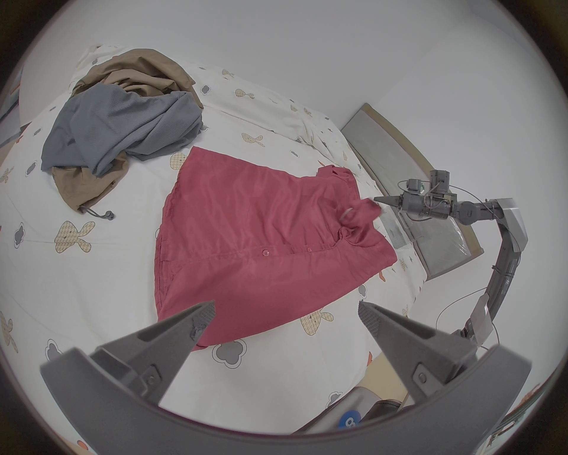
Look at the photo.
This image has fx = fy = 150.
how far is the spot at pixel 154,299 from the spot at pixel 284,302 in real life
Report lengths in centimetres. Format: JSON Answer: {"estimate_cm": 18.8}
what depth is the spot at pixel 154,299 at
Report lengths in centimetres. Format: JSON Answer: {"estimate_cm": 14.7}
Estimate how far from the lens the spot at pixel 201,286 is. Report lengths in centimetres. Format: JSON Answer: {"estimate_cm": 18.5}
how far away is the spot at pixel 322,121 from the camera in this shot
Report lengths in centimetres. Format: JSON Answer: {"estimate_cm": 97.0}
